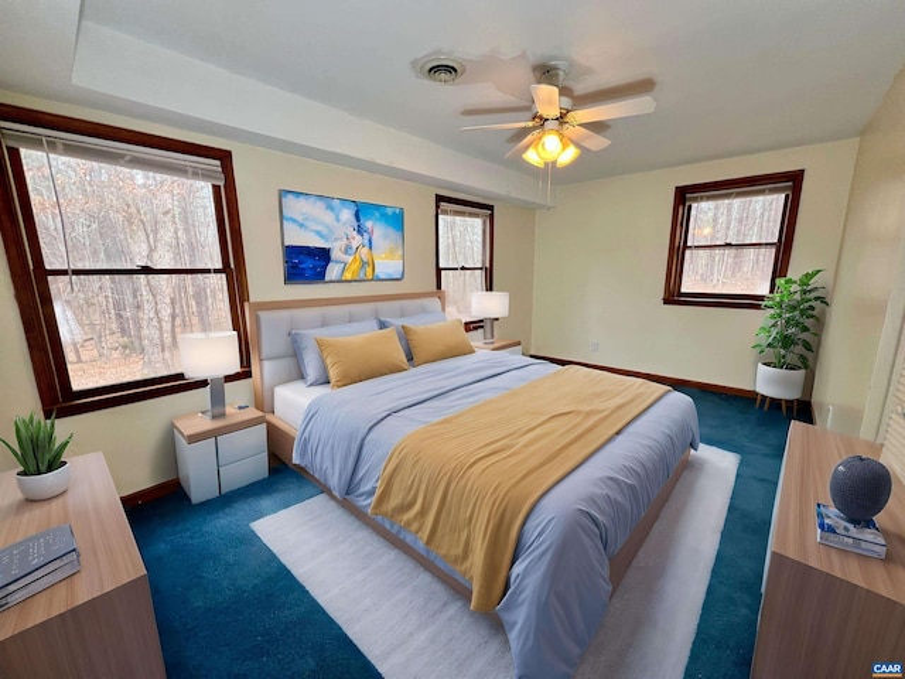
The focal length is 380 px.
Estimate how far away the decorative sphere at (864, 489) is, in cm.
111.0
